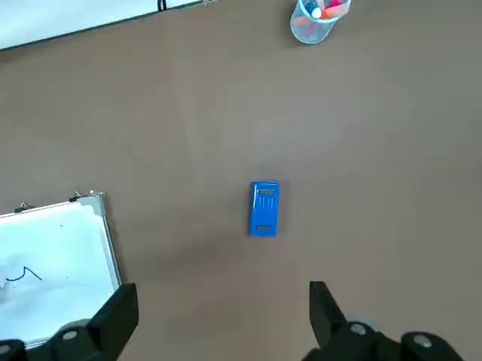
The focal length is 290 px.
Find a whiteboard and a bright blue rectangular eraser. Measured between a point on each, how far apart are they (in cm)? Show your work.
Whiteboard: at (61, 241), depth ~ 60.9 cm
Bright blue rectangular eraser: at (265, 192), depth ~ 56.3 cm
Difference in the image plane ~ 43.8 cm
Depth difference = 60.9 - 56.3 = 4.6 cm
Total distance = sqrt(difference in the image plane**2 + depth difference**2) = sqrt(43.8**2 + 4.6**2) = 44.0 cm
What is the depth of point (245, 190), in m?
0.603
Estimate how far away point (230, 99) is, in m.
0.590
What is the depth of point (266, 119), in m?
0.591
